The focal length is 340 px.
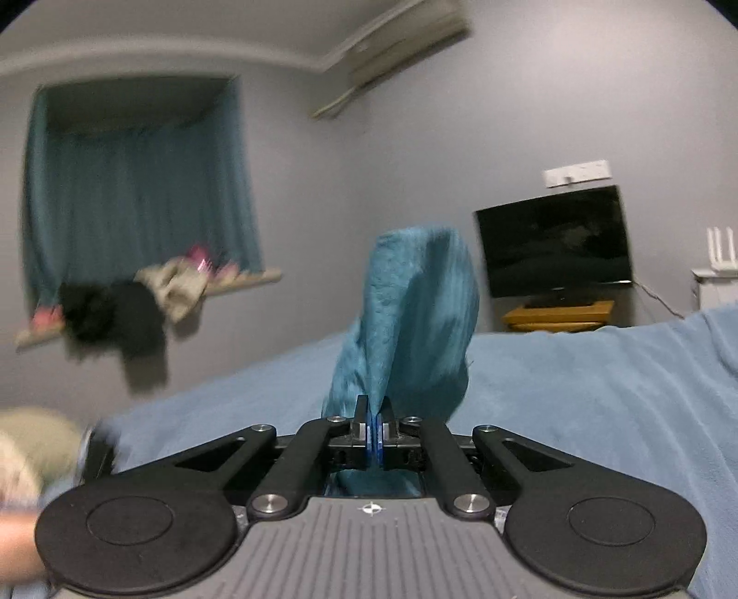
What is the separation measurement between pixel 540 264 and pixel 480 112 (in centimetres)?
86.5

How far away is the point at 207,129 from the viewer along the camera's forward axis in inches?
71.94

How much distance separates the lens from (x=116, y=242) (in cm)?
147.2

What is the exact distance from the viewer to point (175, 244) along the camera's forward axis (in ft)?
5.677

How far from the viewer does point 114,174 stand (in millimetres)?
1430

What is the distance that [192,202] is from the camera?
5.890 ft

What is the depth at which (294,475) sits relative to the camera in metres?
0.062

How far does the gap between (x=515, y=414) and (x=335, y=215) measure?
2171 millimetres

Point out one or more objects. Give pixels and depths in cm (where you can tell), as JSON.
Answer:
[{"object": "teal garment", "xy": [415, 317]}, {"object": "cluttered sill", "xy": [138, 300], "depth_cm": 139.8}, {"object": "black TV", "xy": [553, 246], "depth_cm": 137.0}, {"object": "bed", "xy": [599, 392], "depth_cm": 38.2}, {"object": "wooden stand", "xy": [560, 314], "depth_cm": 129.4}, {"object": "white router", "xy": [714, 257]}]

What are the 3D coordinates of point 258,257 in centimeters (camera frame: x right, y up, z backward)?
(-70.6, 32.8, -197.5)

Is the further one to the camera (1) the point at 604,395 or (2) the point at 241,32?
(2) the point at 241,32

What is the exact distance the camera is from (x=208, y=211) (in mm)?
1864

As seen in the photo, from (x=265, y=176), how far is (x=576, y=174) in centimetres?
180.7

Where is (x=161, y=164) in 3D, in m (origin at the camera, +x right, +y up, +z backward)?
(-1.305, 0.902, -1.641)

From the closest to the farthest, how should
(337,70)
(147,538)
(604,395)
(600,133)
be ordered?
(147,538) → (604,395) → (600,133) → (337,70)

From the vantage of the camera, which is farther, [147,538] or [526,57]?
[526,57]

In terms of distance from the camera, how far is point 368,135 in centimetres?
204.8

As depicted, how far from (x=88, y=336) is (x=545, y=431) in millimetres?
1781
